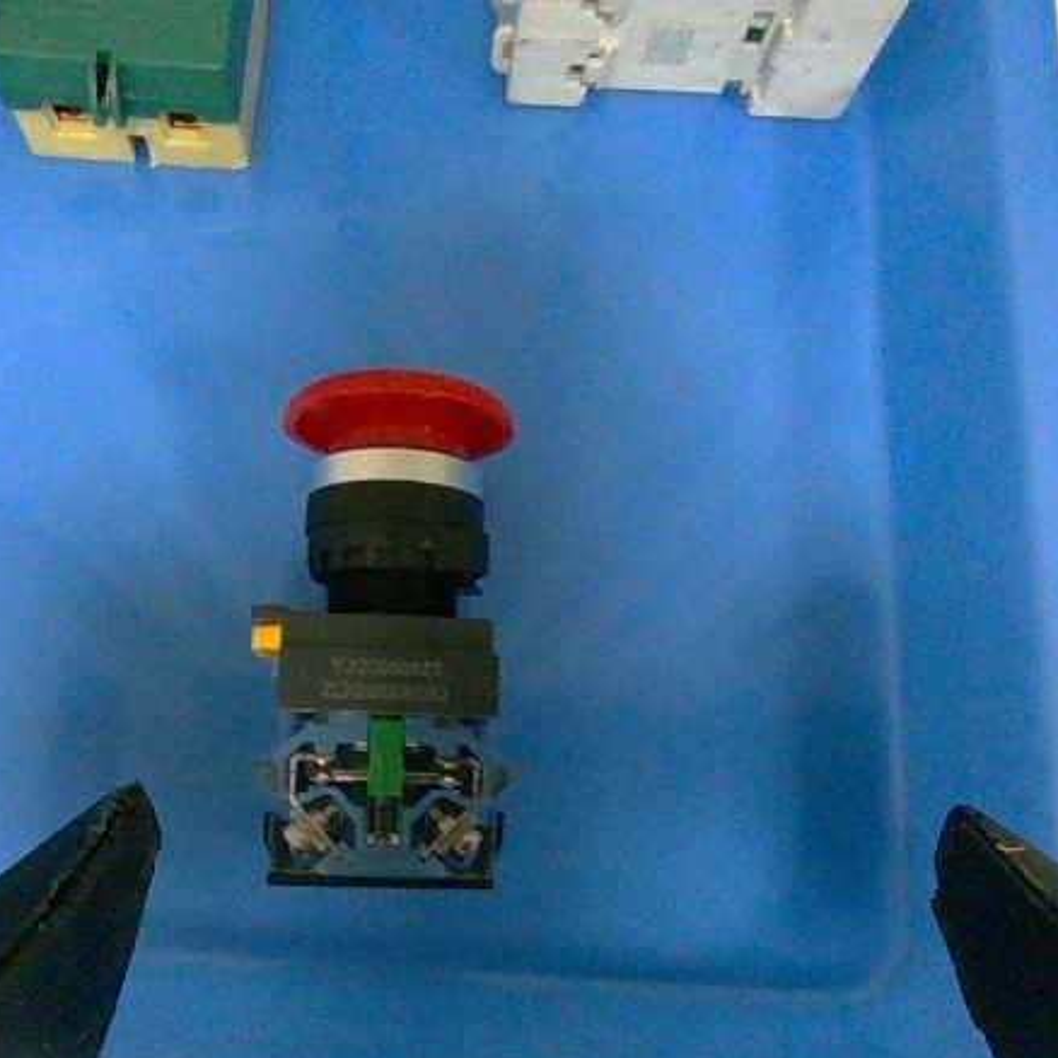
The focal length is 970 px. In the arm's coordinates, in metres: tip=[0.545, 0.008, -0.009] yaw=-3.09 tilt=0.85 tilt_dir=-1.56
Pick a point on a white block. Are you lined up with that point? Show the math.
White block: pixel (699, 49)
Where the gripper would land if lowered vertically: (490, 827)
Error right in the image ≈ 0.044 m
Error up in the image ≈ 0.155 m
Image right, in the arm's axes = (cos(yaw), sin(yaw)) = (cos(-3.09), sin(-3.09)) = (-0.999, -0.052)
Image up, in the arm's axes = (-sin(yaw), cos(yaw)) = (0.052, -0.999)
Move = error right × image right + error up × image up = 0.044 × (-0.999, -0.052) + 0.155 × (0.052, -0.999) = (-0.036, -0.157) m
Goal = tip + move = (0.545, 0.008) + (-0.036, -0.157) = (0.509, -0.149) m
Distance to move = √((-0.036)² + (-0.157)²) = 0.161 m
Lined up (within 0.02 m)? 0.161 ≥ 0.02, so no
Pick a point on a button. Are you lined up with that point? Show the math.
Button: pixel (390, 655)
Where the gripper would land if lowered vertically: (490, 827)
Error right in the image ≈ -0.015 m
Error up in the image ≈ 0.024 m
Image right, in the arm's axes = (cos(yaw), sin(yaw)) = (cos(-3.09), sin(-3.09)) = (-0.999, -0.052)
Image up, in the arm's axes = (-sin(yaw), cos(yaw)) = (0.052, -0.999)
Move = error right × image right + error up × image up = -0.015 × (-0.999, -0.052) + 0.024 × (0.052, -0.999) = (0.016, -0.023) m
Goal = tip + move = (0.545, 0.008) + (0.016, -0.023) = (0.561, -0.015) m
Distance to move = √(0.016² + (-0.023)²) = 0.028 m
Lined up (within 0.02 m)? 0.028 ≥ 0.02, so no
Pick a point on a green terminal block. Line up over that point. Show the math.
Green terminal block: pixel (126, 73)
Where the gripper would land if lowered vertically: (490, 827)
Error right in the image ≈ -0.064 m
Error up in the image ≈ 0.128 m
Image right, in the arm's axes = (cos(yaw), sin(yaw)) = (cos(-3.09), sin(-3.09)) = (-0.999, -0.052)
Image up, in the arm's axes = (-sin(yaw), cos(yaw)) = (0.052, -0.999)
Move = error right × image right + error up × image up = -0.064 × (-0.999, -0.052) + 0.128 × (0.052, -0.999) = (0.071, -0.125) m
Goal = tip + move = (0.545, 0.008) + (0.071, -0.125) = (0.616, -0.117) m
Distance to move = √(0.071² + (-0.125)²) = 0.144 m
Lined up before the move (within 0.02 m)? 0.144 ≥ 0.02, so no
